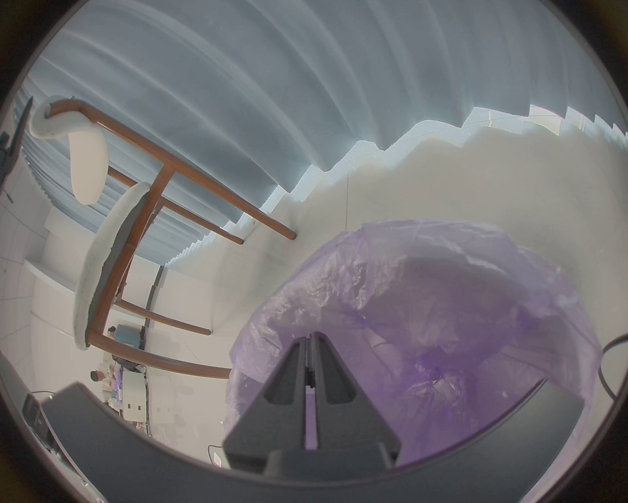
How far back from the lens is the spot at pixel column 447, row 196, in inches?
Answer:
11.5 in
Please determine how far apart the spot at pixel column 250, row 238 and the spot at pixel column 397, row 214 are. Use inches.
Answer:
23.4 in
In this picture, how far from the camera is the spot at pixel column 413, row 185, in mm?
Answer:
354 mm
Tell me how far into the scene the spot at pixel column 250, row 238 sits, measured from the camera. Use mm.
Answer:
720 mm
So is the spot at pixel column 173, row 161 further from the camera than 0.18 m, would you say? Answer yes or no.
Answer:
yes
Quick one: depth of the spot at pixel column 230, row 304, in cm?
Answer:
61.8 cm
